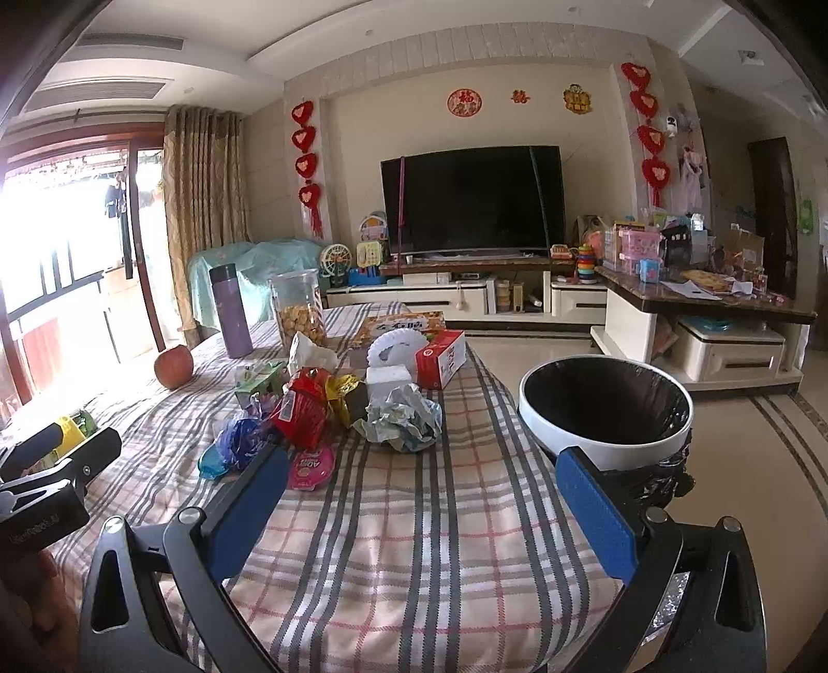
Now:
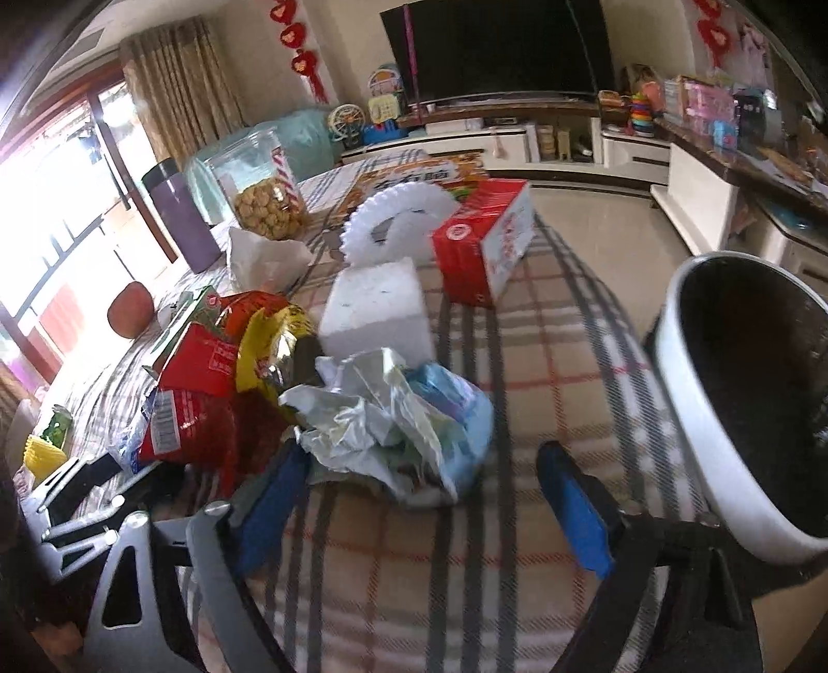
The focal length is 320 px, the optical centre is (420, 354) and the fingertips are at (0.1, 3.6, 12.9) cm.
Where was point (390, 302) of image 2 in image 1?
[398, 376]
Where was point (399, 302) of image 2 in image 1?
[402, 378]
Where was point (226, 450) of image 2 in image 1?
[313, 430]
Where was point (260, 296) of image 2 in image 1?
[327, 371]
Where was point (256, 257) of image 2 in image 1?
[310, 354]
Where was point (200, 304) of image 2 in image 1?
[278, 370]
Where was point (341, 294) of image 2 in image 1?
[372, 373]
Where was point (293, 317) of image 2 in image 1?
[353, 377]
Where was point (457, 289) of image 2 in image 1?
[424, 381]
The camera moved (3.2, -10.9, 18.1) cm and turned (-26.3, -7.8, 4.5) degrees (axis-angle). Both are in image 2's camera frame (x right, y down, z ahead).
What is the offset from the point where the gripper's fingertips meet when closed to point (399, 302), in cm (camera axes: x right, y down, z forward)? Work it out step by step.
Same point in image 1: (402, 378)
Lens distortion: small
Without the rotation = (402, 378) rotated by (26.3, 7.8, -4.5) degrees = (443, 224)
Shift in y = 224 − 302 = -78 px
Pixels from centre = 224 − 354 = -130 px
Depth = (focal length × move down − pixels from centre × move ahead) ÷ shift = (320 × (-10.9) − (-130) × 18.1) ÷ (-78) = (-3488 − (-2353)) ÷ (-78) = -1135 ÷ (-78) = 14.6 cm
Right of the camera = (x − centre x) × depth ÷ focal length = (399 − 420) × 14.6 ÷ 320 = -1.0 cm
Down from the camera = (y − centre y) × depth ÷ focal length = (302 − 354) × 14.6 ÷ 320 = -2.4 cm
Offset = (right, down, depth) − fingertips = (-1.0, -2.4, 14.6) − (0.1, 3.6, 12.9) = (-1.1, -6.0, 1.7) cm
Between the fingers? no
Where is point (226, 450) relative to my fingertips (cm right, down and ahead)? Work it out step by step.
Same point in image 1: (313, 430)
Lens distortion: large, but it has little effect on this depth
Without the rotation = (313, 430) rotated by (26.3, 7.8, -4.5) degrees = (361, 287)
Shift in y = 287 − 450 = -163 px
Pixels from centre = 287 − 354 = -67 px
Depth = (focal length × move down − pixels from centre × move ahead) ÷ shift = (320 × (-10.9) − (-67) × 18.1) ÷ (-163) = (-3488 − (-1212.7)) ÷ (-163) = -2275.3 ÷ (-163) = 14.0 cm
Right of the camera ≈ -10.2 cm
Down from the camera ≈ 5.0 cm
Offset = (right, down, depth) − fingertips = (-10.2, 5.0, 14.0) − (0.1, 3.6, 12.9) = (-10.3, 1.4, 1.1) cm
Between the fingers? no
